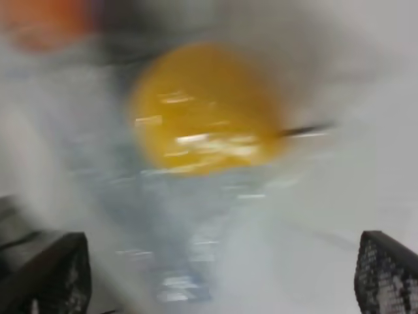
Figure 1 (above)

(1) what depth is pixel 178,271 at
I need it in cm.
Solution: 29.8 cm
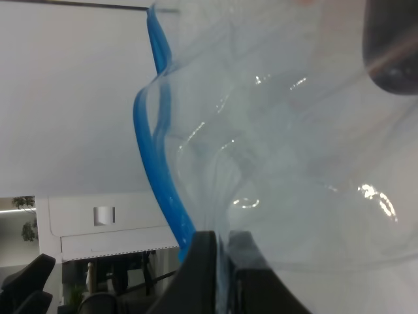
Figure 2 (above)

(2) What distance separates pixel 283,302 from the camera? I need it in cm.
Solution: 8.1 cm
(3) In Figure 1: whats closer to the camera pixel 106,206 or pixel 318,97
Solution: pixel 318,97
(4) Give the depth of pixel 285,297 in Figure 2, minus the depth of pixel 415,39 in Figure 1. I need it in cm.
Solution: -7.9 cm
